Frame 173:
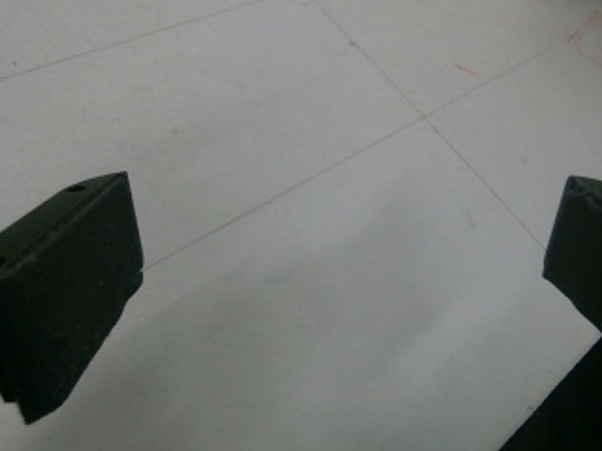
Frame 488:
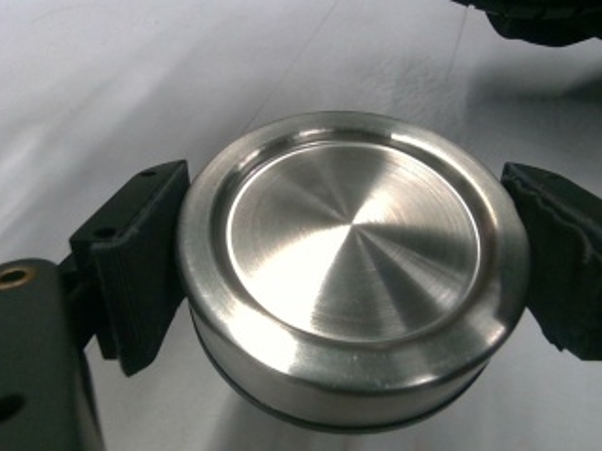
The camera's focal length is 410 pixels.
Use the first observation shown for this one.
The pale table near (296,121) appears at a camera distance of 16.4cm.
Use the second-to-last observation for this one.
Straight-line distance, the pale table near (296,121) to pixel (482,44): 11.3cm.
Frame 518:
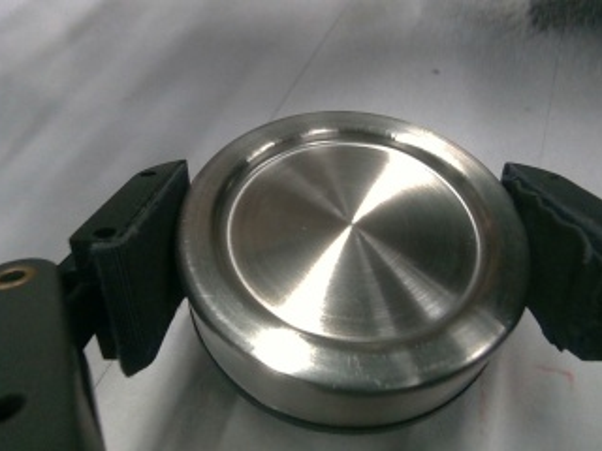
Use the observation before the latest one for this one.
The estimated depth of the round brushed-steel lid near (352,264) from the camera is 8.3cm.
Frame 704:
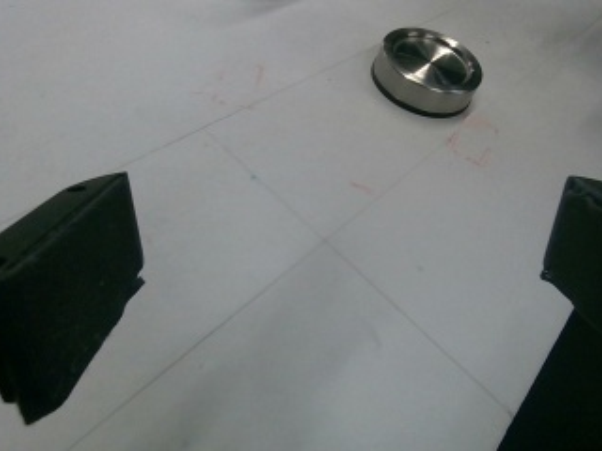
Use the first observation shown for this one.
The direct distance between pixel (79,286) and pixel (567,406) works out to 14.7cm.
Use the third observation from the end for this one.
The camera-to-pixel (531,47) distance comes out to 27.7cm.
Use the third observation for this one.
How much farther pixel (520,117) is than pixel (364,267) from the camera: 6.5cm.
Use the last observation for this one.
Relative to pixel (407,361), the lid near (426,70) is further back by 9.4cm.
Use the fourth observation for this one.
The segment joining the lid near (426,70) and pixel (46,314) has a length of 25.9cm.
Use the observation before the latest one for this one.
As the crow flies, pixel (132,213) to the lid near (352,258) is 4.4cm.
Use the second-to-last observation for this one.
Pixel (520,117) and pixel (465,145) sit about 2.7cm from each other.
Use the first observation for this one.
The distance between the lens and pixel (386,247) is 14.6cm.
